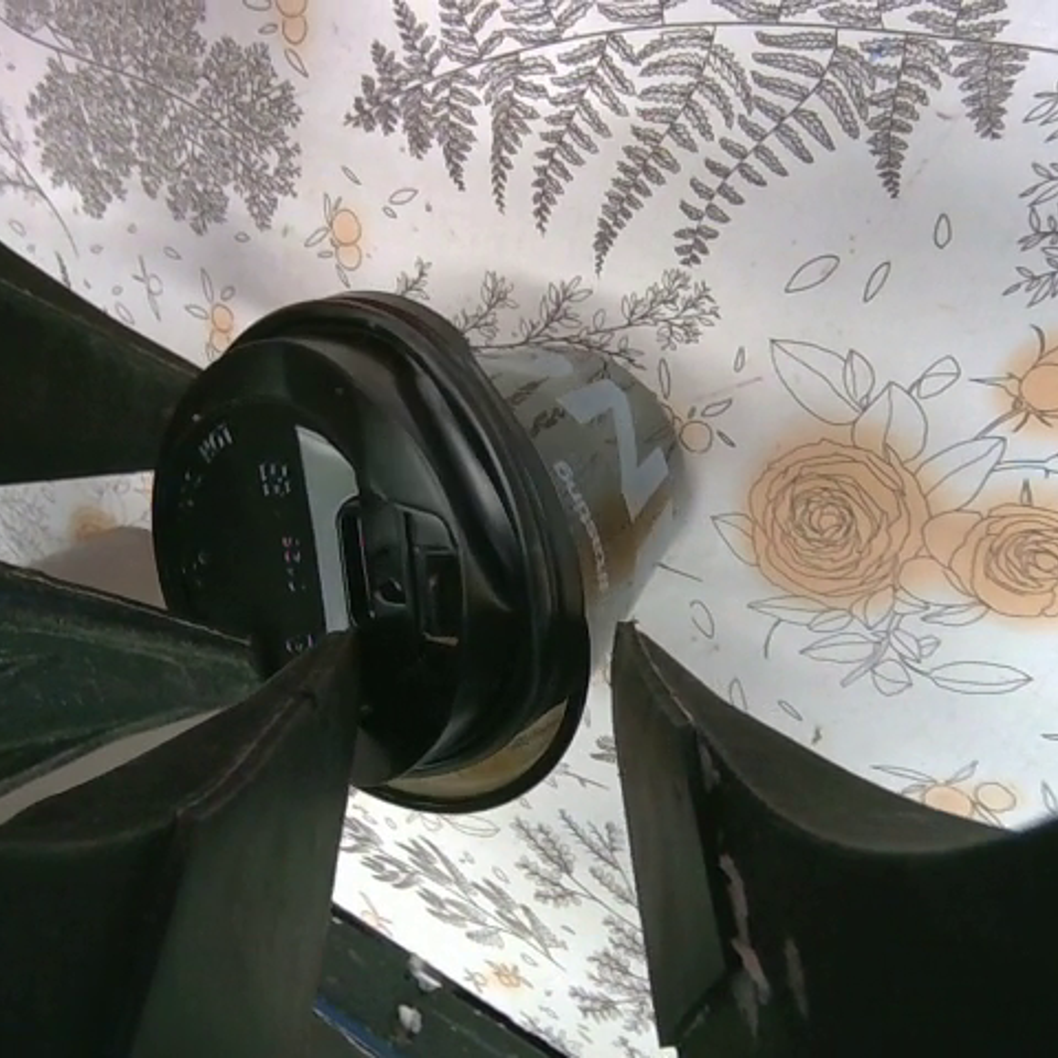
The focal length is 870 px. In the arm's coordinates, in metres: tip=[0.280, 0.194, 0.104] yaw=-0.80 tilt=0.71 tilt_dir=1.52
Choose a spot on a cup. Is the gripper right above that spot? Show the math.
Cup: pixel (450, 552)
Going straight down, the gripper lands at: (486, 650)
Offset right in the image ≈ 0.000 m
Offset up in the image ≈ 0.022 m
Image right, in the arm's axes = (cos(yaw), sin(yaw)) = (cos(-0.80), sin(-0.80)) = (0.697, -0.717)
Image up, in the arm's axes = (-sin(yaw), cos(yaw)) = (0.717, 0.697)
Move = offset right × image right + offset up × image up = 0.000 × (0.697, -0.717) + 0.022 × (0.717, 0.697) = (0.016, 0.015) m
New position = tip + move = (0.280, 0.194) + (0.016, 0.015) = (0.296, 0.209) m
Distance to move = √(0.016² + 0.015²) = 0.022 m
Lined up (within 0.02 m)? 0.022 ≥ 0.02, so no
